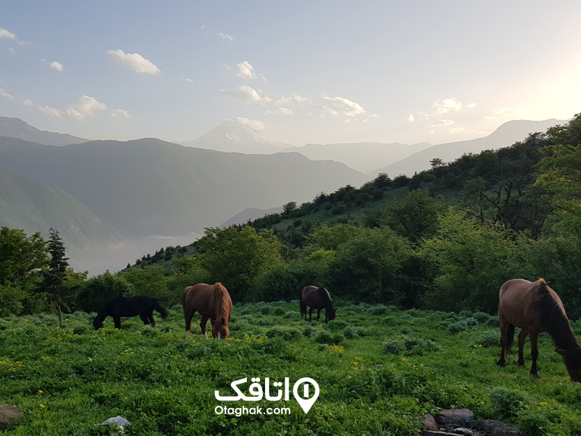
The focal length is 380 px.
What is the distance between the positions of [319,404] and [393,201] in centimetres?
6606

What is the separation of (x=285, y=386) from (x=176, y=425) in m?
2.71

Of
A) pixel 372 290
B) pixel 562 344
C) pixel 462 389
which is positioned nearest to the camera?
pixel 462 389

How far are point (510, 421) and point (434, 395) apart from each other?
4.52 feet

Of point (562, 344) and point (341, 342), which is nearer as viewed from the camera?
point (562, 344)

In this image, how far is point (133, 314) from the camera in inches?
736

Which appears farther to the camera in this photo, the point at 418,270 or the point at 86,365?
the point at 418,270

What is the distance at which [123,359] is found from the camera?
10549 millimetres

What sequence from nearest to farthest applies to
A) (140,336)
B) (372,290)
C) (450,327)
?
(140,336) → (450,327) → (372,290)

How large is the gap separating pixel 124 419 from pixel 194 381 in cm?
235

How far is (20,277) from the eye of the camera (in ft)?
124

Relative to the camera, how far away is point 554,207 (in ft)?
102

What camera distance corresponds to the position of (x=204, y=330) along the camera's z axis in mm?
15964

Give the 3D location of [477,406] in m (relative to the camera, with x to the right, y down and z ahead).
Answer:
(3.82, 3.87, 7.98)

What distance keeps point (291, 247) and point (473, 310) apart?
39035mm

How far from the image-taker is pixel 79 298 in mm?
38642

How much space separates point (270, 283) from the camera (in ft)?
119

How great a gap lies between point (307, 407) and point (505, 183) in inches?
2621

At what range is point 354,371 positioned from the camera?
10039 millimetres

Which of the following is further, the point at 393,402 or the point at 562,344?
the point at 562,344

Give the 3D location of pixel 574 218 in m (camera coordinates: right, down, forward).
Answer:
(16.41, 0.05, 22.90)

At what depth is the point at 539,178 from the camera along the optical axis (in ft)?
84.6

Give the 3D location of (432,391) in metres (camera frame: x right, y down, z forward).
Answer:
(3.09, 3.78, 8.41)
